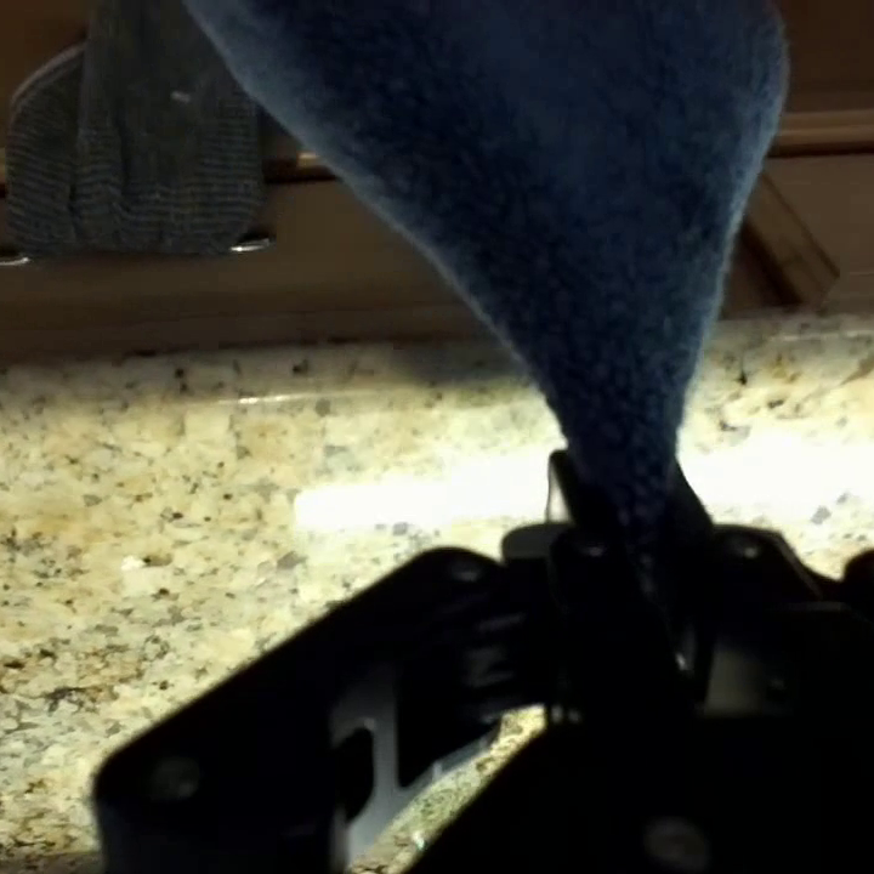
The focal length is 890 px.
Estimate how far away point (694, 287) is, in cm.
15.0
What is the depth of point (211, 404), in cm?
31.3
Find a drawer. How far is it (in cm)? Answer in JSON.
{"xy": [864, 234], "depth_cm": 41.4}
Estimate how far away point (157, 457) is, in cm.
32.5
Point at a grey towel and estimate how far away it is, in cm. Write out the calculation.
Pixel: (136, 147)
Edges: (8, 128), (257, 126)
Size in pixels = √((257 - 8)² + (128 - 126)²) = 249 px
Actual size ≈ 11.4 cm
Depth = focal length · actual size / size in pixels = 890 · 11.4 / 249 = 40.7 cm
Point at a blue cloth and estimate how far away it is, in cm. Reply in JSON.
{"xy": [545, 129], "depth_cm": 15.2}
